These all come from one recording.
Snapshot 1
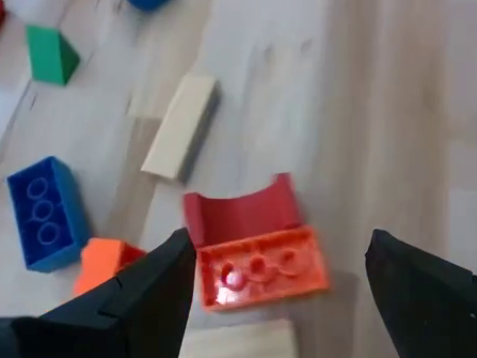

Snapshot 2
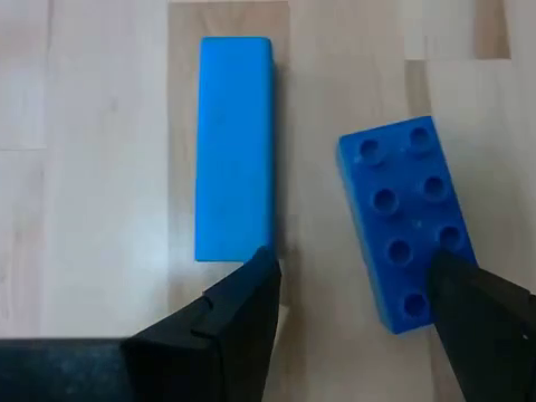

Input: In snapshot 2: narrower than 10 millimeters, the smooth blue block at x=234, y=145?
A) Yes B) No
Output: B) No
